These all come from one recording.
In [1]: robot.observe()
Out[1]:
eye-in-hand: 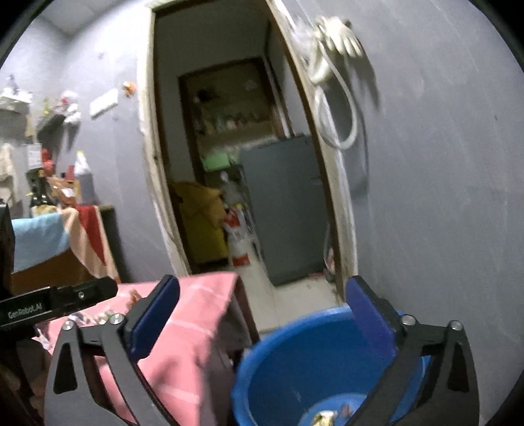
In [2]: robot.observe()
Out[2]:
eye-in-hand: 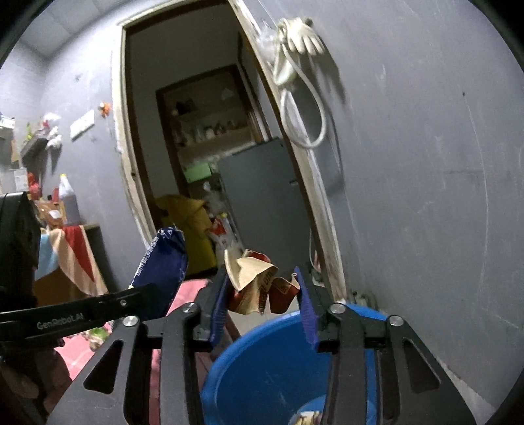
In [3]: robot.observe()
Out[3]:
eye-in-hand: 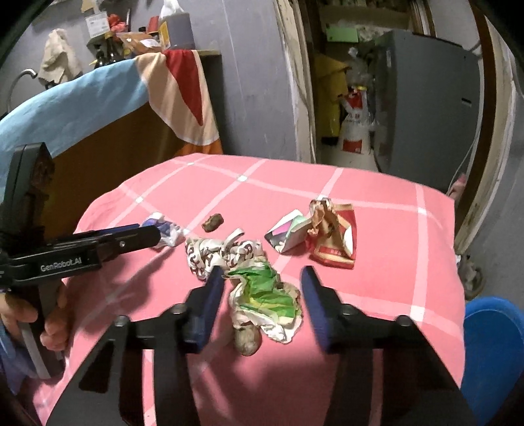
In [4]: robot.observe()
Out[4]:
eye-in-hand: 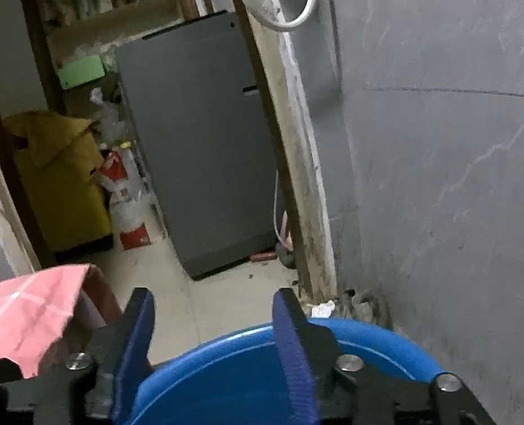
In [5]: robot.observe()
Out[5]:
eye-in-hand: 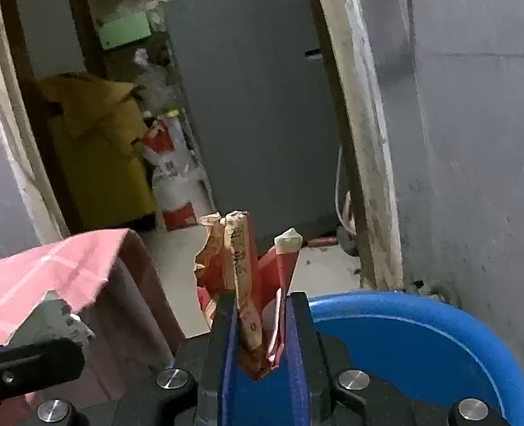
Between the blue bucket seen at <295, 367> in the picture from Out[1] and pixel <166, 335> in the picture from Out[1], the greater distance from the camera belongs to the blue bucket seen at <295, 367> in the picture from Out[1].
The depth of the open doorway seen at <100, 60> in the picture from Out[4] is 152.5 centimeters.
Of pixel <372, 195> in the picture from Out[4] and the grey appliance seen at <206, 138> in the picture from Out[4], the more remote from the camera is the grey appliance seen at <206, 138> in the picture from Out[4].
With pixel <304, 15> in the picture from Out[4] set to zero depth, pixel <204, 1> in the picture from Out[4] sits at 97.3 centimeters.
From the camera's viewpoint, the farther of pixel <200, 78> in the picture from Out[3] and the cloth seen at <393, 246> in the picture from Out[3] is pixel <200, 78> in the picture from Out[3].
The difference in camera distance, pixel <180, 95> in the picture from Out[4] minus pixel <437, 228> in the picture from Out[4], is 42.4 centimeters.
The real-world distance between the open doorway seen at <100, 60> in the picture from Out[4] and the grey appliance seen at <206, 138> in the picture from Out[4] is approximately 97.9 centimeters.
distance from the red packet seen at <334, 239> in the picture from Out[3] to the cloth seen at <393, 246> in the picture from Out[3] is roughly 5.2 centimeters
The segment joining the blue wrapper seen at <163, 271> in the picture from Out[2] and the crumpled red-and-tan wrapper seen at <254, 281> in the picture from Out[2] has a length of 11.6 centimeters.
